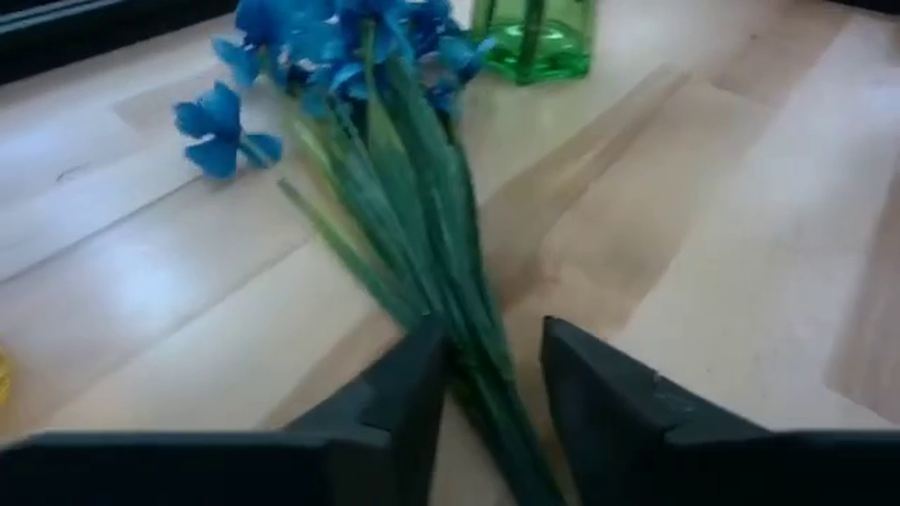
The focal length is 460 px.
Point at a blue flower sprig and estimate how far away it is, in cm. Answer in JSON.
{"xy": [207, 118], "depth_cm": 14.5}
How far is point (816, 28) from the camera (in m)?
0.234
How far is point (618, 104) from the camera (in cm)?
18.7
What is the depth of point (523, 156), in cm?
16.4
